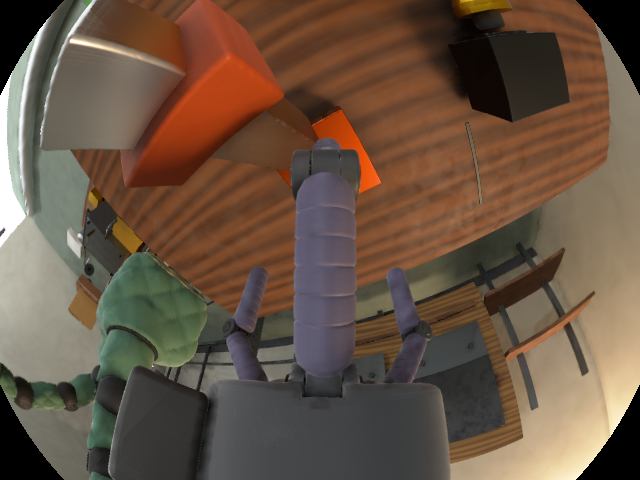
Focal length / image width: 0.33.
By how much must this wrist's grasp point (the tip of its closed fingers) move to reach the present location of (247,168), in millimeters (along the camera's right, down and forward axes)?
(-107, -102, 142)

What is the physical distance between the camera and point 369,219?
1.063 ft

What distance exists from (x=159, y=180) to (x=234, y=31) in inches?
2.36

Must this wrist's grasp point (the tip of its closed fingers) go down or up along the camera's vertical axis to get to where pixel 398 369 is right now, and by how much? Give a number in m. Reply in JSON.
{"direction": "down", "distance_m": 0.061}

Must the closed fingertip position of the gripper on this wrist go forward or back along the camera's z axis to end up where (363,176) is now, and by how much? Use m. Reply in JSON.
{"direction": "forward", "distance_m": 0.079}

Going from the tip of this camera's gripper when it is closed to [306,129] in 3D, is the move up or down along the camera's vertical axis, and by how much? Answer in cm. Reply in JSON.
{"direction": "up", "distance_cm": 7.2}

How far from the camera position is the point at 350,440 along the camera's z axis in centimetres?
2.6

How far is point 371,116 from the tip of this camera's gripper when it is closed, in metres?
0.188

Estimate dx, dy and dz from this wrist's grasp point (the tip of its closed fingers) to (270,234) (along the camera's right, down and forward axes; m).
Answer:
(-0.088, -0.011, 0.218)

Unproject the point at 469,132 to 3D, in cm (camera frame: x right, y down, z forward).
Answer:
(20.9, -15.1, 21.7)

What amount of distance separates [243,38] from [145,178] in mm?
59

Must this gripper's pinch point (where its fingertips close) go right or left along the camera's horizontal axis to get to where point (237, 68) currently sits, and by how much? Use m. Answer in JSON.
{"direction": "left", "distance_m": 0.024}

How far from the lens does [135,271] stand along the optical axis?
425 mm

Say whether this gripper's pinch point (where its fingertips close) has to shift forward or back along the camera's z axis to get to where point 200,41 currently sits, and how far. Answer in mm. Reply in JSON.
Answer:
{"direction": "back", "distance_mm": 101}

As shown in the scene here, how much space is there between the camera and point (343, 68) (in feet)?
0.613

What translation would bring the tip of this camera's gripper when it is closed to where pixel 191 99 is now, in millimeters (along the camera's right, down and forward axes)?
(-37, -36, -95)

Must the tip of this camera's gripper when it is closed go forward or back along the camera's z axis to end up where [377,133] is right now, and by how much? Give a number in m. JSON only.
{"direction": "forward", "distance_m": 0.105}

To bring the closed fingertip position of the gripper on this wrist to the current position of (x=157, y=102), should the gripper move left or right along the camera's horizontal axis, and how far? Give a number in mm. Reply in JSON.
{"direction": "left", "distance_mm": 49}

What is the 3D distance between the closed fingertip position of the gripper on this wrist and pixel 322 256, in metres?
0.092

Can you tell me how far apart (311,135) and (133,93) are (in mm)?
113
